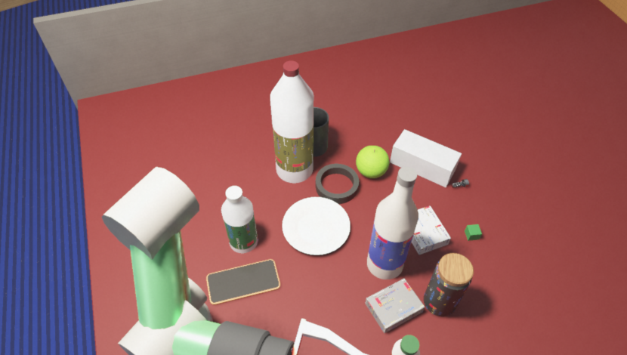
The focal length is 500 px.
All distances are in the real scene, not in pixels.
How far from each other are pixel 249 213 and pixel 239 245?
0.331 ft

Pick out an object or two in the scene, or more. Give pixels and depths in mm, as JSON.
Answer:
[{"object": "box", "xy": [394, 305], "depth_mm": 960}, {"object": "bottle", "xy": [292, 125], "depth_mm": 1019}]

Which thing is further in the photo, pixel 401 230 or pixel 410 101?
pixel 410 101

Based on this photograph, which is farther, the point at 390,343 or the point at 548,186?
the point at 548,186

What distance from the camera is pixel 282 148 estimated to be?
3.559 ft

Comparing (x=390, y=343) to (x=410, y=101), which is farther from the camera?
(x=410, y=101)

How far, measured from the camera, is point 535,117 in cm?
130.9

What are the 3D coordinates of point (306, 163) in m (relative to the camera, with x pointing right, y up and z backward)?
(-0.016, 0.032, -1.131)

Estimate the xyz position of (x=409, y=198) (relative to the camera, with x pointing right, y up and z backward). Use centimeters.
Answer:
(16.0, -3.5, -83.9)

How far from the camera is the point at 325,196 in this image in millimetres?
1125

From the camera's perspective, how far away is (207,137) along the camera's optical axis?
49.47 inches

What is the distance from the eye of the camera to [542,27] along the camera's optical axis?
5.073ft

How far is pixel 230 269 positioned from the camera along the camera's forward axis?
1024 mm

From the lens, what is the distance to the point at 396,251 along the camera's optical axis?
3.057ft

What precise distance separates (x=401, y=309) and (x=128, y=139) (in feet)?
2.551

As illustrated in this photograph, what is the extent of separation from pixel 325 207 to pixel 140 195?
1.968 feet

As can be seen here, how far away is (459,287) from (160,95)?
0.917 metres

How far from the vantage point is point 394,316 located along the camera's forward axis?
0.946m
